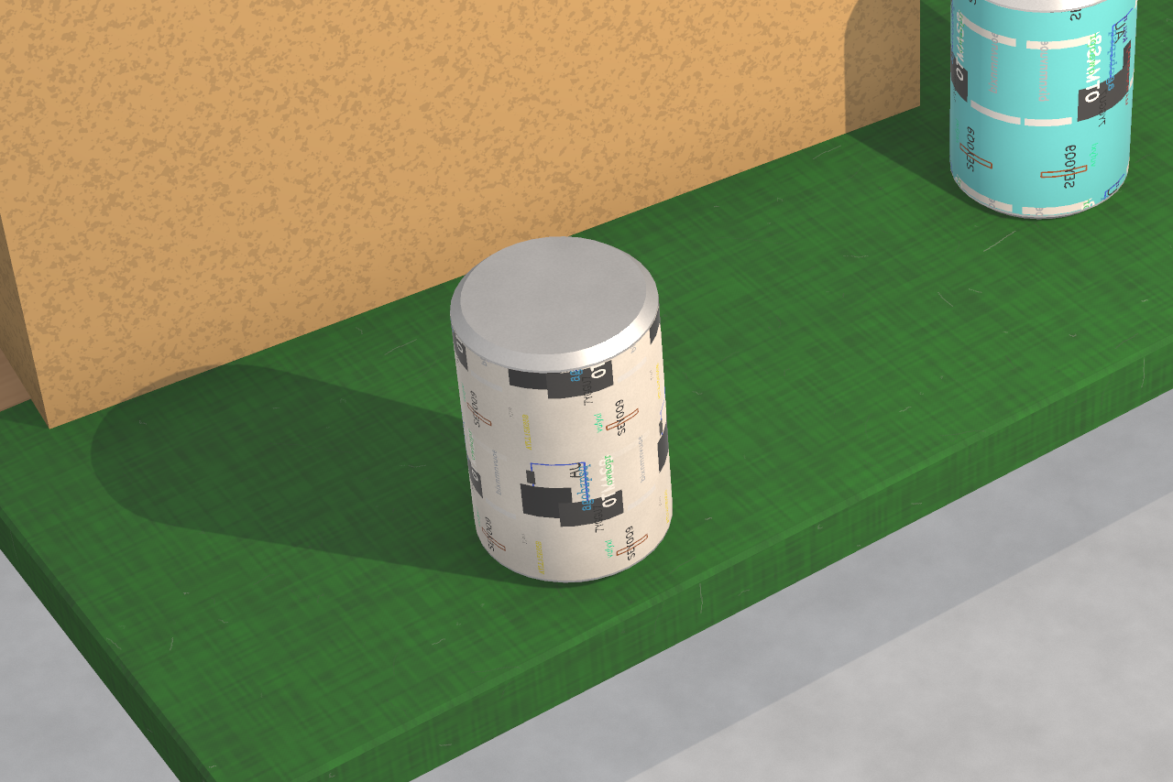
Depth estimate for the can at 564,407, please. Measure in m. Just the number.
1.16
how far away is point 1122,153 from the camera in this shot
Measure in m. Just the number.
1.36
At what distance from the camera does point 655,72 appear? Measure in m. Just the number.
1.35
